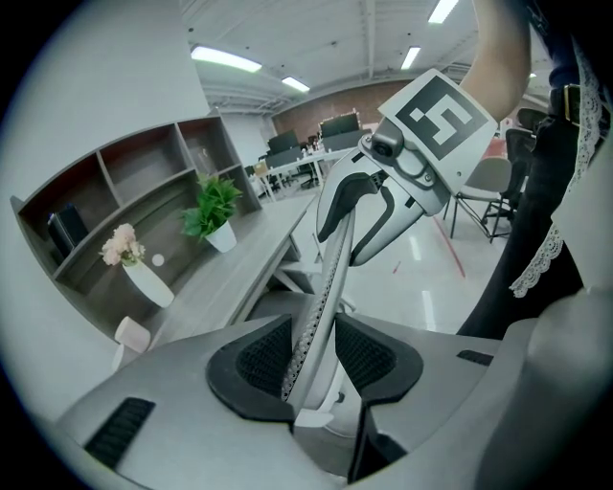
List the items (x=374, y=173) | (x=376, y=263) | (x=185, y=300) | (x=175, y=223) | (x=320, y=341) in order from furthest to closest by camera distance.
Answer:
(x=376, y=263), (x=175, y=223), (x=185, y=300), (x=374, y=173), (x=320, y=341)

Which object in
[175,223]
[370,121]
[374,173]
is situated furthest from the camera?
[370,121]

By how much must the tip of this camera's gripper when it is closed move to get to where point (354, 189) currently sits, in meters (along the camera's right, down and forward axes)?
(0.044, -0.118, 0.048)

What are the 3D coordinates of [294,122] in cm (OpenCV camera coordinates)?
(-55.6, -450.5, 435.9)

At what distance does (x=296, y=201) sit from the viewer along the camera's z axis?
2.394 feet

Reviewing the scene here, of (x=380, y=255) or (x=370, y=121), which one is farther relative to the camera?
(x=370, y=121)

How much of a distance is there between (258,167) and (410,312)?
11.315ft

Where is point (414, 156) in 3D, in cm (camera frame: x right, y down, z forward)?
(8.5, -7.2, 9.2)

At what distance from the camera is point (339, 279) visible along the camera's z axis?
114 mm

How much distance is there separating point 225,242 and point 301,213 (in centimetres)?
32.4

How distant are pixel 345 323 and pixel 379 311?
949 millimetres

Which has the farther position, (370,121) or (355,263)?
(370,121)

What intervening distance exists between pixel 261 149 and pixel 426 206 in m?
5.723

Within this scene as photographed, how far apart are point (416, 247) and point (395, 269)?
33.8cm

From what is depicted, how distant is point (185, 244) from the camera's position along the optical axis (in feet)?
1.787

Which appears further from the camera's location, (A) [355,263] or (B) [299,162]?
(B) [299,162]

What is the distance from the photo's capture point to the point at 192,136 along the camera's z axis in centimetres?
49.2

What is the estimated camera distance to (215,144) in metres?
0.604

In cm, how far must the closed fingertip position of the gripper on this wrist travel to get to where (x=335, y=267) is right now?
3.9

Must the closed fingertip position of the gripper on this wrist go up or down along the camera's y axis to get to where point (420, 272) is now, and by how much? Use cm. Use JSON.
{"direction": "down", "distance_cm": 16.2}

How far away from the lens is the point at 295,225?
1.822 feet

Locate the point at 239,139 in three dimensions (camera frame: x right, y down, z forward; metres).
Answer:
(-2.144, -3.245, 3.618)

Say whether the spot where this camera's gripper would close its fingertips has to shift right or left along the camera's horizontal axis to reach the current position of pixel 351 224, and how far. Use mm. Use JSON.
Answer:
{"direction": "right", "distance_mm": 43}

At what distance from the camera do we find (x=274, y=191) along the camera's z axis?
4.066 m

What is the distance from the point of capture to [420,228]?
4.227 ft

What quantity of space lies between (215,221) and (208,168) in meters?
0.363

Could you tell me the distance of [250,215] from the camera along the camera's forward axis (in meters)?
0.784
